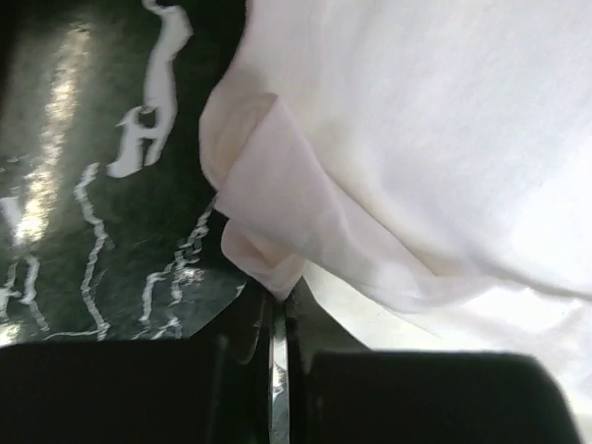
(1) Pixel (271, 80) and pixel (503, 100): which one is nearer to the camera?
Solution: pixel (271, 80)
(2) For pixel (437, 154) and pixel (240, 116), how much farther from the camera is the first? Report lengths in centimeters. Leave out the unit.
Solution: 2.1
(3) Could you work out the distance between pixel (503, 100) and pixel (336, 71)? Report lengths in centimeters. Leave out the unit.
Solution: 6.4
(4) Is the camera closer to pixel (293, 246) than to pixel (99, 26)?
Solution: No
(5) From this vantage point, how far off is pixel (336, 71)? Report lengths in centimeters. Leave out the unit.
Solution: 12.6
